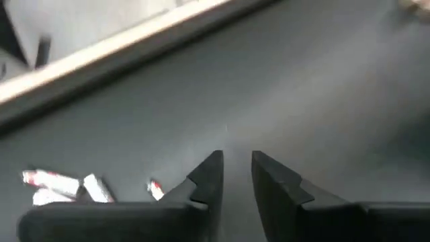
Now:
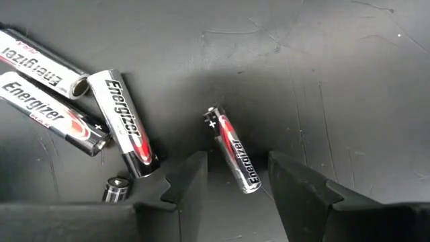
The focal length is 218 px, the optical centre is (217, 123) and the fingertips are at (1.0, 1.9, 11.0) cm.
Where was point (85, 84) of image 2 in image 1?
[81, 187]
